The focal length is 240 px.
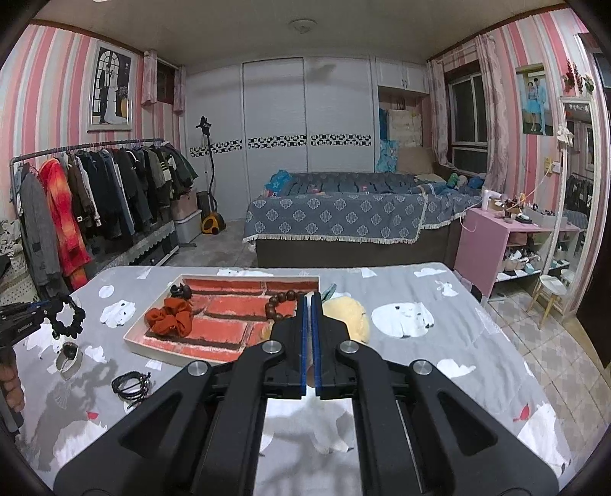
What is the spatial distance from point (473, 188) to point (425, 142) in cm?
147.1

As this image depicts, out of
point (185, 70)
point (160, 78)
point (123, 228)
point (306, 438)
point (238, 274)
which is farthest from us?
point (185, 70)

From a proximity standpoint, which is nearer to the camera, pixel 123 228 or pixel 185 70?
pixel 123 228

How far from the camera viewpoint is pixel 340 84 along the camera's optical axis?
9.432ft

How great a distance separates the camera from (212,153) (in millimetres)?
3274

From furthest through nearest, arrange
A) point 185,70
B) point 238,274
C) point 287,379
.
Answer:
point 185,70 → point 238,274 → point 287,379

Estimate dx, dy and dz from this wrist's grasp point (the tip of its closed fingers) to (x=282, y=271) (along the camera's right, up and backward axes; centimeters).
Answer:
(-5.7, -3.3, -44.5)

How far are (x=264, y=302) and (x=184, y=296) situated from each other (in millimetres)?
177

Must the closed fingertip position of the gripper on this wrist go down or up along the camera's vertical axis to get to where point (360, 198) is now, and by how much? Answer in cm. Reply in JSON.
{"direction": "up", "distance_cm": 33.5}

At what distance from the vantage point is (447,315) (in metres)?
0.356

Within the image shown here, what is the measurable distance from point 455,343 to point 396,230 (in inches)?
54.67

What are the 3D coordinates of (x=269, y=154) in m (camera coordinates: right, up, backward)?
(-0.529, 1.311, -3.317)

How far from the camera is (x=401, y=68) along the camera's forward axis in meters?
2.677

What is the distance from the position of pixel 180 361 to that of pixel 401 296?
411 mm

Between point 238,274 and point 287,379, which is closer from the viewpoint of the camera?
point 287,379

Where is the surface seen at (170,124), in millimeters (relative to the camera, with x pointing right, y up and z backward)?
(-2006, 1765, -2779)

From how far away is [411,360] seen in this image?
0.933ft

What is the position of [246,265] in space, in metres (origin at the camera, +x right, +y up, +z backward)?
(-0.565, -0.219, -2.244)

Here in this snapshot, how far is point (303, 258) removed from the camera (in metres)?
1.677

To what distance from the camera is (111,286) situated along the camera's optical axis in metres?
0.486

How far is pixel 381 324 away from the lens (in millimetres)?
365

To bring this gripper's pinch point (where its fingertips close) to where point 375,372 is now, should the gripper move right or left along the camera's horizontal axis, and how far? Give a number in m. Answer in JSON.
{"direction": "right", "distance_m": 0.021}

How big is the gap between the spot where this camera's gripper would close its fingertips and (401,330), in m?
0.290

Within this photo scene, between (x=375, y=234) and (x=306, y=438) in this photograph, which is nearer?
(x=306, y=438)

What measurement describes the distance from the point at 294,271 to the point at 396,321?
0.281m

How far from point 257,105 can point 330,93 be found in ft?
3.548

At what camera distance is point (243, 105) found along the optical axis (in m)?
3.007
